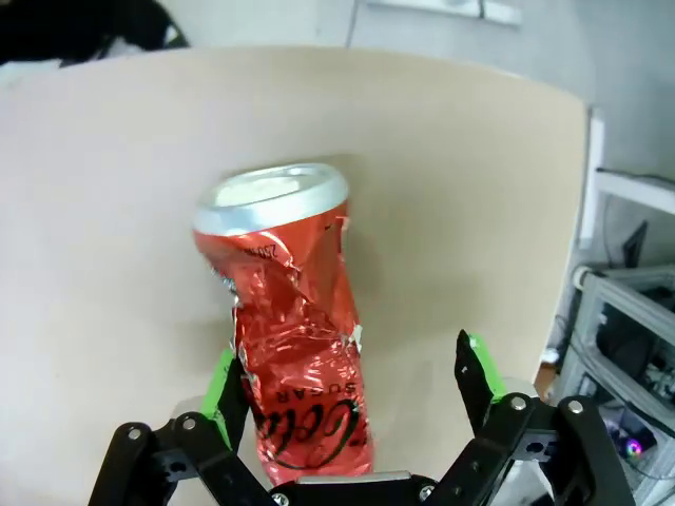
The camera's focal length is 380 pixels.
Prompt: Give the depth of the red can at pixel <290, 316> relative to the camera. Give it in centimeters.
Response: 10.5 cm

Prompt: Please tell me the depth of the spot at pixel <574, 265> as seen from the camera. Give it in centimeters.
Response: 121.2 cm

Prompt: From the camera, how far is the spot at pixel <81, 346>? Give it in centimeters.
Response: 15.7 cm

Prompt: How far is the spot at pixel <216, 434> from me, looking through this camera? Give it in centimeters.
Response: 9.2 cm

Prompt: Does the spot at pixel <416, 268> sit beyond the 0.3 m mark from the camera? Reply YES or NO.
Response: NO

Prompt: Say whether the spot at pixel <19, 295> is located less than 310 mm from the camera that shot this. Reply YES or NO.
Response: YES

